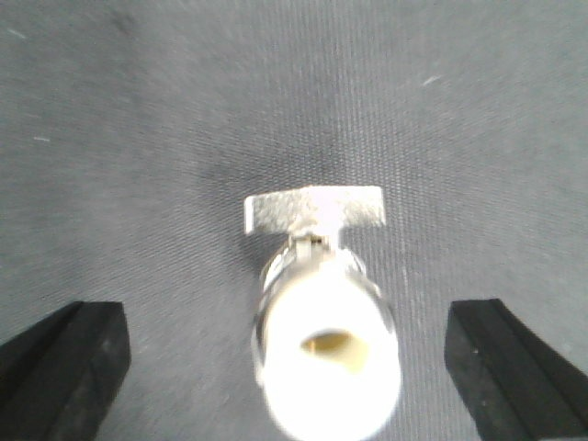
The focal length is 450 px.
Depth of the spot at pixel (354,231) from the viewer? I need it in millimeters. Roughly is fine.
Roughly 179 mm.

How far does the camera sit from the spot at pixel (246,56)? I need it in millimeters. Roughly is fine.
Maybe 172 mm.

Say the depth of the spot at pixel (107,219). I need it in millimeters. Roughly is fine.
The depth is 178 mm.

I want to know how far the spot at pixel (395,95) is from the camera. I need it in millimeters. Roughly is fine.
Roughly 175 mm.

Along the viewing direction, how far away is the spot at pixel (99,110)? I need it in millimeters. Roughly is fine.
Roughly 174 mm.

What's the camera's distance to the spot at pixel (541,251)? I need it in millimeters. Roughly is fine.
Somewhere near 183 mm.

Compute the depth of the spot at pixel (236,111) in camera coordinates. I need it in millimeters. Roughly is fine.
About 174 mm.

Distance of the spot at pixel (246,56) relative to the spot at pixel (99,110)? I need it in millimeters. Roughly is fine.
Best guess: 60 mm.

